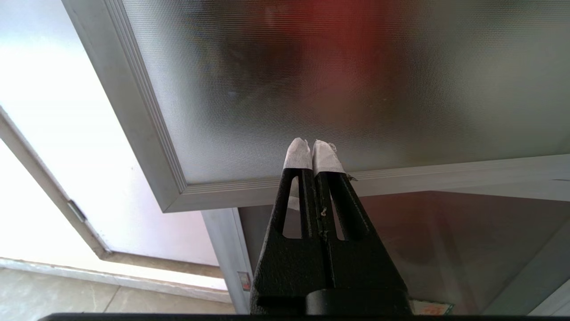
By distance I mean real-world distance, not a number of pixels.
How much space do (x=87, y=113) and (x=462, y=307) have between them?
2.912ft

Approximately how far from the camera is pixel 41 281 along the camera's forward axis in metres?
1.210

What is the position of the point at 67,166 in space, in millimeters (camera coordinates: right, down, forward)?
(-618, 13, 810)

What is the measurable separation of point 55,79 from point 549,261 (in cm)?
95.6

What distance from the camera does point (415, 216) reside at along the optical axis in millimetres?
400

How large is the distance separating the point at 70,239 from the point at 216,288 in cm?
54.9

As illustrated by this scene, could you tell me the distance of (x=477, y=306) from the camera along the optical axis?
51.8cm

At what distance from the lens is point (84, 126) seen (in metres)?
0.699

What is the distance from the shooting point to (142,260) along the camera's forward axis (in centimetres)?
107.1

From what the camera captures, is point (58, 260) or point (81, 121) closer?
point (81, 121)

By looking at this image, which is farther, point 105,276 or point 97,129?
point 105,276

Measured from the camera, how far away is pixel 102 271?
3.770 ft

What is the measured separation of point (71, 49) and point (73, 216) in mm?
623

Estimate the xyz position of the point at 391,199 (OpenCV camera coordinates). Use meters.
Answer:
(0.142, 0.051, 0.389)

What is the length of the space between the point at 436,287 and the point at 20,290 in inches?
61.24

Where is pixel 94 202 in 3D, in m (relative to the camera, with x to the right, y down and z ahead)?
(-0.603, 0.125, 0.900)

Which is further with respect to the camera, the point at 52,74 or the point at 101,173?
the point at 101,173

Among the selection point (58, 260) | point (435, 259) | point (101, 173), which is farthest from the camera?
point (58, 260)

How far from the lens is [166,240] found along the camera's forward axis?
0.971 meters

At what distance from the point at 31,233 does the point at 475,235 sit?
136.4cm

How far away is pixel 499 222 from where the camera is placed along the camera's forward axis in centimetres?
38.1

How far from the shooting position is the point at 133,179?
0.793 metres

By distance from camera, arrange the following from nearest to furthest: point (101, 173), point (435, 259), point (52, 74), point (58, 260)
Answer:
1. point (435, 259)
2. point (52, 74)
3. point (101, 173)
4. point (58, 260)
